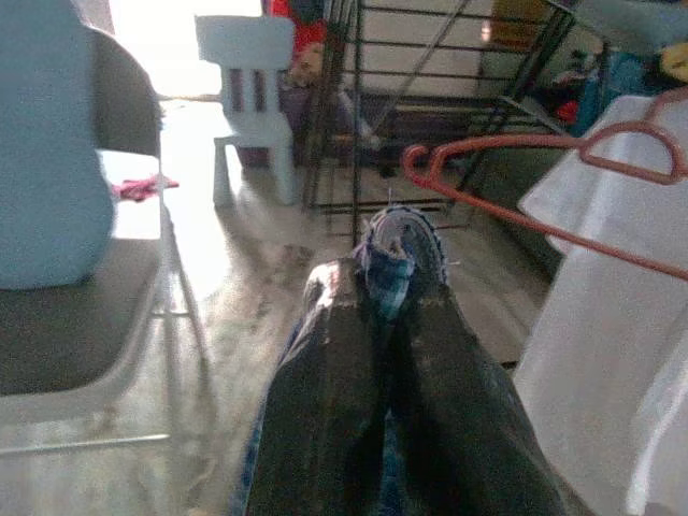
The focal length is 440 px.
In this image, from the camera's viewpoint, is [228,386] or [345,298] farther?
[228,386]

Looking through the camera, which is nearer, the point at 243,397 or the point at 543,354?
the point at 543,354

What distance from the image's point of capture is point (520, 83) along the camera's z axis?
116.0 centimetres

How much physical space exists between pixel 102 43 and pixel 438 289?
0.687 meters

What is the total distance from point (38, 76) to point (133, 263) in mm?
271

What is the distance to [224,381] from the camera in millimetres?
943

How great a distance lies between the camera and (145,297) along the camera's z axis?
0.613 metres

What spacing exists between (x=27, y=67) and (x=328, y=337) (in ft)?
2.156

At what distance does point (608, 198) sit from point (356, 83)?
0.499 meters

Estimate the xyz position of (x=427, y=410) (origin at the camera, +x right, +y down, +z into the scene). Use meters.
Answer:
(0.011, 0.021, 0.060)

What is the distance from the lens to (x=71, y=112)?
56.3cm

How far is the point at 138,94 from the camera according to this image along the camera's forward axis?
2.018ft

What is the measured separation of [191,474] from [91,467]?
176 mm

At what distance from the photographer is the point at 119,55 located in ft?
1.988

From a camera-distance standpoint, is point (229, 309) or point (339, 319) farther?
point (229, 309)

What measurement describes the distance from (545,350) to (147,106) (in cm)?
72.1

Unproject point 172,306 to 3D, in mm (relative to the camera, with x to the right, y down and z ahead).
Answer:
(-263, 73, 661)

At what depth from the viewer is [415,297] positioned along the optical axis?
74 mm

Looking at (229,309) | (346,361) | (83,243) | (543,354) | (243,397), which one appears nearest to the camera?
(346,361)

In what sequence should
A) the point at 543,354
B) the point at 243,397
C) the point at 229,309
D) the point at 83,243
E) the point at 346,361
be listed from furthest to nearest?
the point at 229,309, the point at 243,397, the point at 543,354, the point at 83,243, the point at 346,361

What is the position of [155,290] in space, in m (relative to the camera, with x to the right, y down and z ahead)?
(-0.280, 0.048, 0.641)

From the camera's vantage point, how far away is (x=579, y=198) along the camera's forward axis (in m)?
0.603

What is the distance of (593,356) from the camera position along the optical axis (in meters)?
0.642
